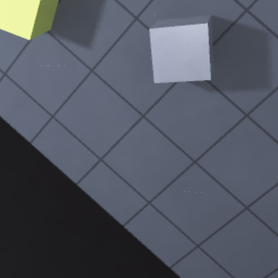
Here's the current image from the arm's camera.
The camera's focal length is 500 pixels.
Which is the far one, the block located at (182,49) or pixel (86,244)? Pixel (86,244)
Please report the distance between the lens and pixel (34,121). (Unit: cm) 45.7 centimetres
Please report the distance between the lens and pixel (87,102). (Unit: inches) 17.4 inches
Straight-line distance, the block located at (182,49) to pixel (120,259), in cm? 74.8 centimetres
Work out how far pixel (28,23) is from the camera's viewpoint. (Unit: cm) 37.4 centimetres
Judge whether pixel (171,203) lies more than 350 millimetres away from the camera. Yep
